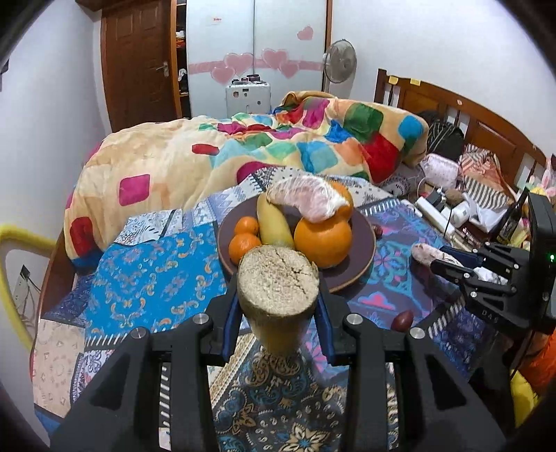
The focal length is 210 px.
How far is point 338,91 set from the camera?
5.859 feet

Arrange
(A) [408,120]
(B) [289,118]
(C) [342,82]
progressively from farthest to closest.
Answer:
(C) [342,82], (B) [289,118], (A) [408,120]

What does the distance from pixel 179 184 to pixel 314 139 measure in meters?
0.45

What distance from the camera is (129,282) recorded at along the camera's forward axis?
21.6 cm

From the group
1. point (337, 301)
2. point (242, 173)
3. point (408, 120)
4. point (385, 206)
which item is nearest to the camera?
point (337, 301)

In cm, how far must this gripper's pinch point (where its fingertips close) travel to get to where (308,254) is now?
9.0

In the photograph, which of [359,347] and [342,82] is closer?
[359,347]

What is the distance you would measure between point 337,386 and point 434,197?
743 millimetres

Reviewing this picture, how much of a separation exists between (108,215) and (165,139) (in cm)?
36.8

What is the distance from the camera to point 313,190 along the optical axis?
230 millimetres

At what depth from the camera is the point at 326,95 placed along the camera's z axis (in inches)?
36.93

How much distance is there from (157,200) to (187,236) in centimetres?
22.6

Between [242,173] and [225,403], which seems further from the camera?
[242,173]

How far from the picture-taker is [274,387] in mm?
141

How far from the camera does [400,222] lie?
304 millimetres

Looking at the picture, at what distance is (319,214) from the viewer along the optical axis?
0.21 metres

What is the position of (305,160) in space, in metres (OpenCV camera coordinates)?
(0.074, -0.178, 0.578)

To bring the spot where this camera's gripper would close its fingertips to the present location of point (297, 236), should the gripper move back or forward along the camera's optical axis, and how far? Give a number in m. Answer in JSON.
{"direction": "forward", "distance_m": 0.092}

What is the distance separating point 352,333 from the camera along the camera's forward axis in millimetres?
70

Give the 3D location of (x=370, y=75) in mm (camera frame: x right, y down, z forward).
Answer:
(789, -1268, 1380)

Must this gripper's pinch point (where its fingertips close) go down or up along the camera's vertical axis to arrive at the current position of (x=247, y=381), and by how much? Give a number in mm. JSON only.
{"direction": "down", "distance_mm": 99}

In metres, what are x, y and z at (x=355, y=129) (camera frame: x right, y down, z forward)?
(0.283, -0.349, 0.696)

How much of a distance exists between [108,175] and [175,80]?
1522 millimetres

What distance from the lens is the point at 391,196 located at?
0.35 m

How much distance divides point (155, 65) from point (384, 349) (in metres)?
2.74

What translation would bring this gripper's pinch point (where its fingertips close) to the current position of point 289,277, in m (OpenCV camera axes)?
(0.005, -0.010, -0.033)
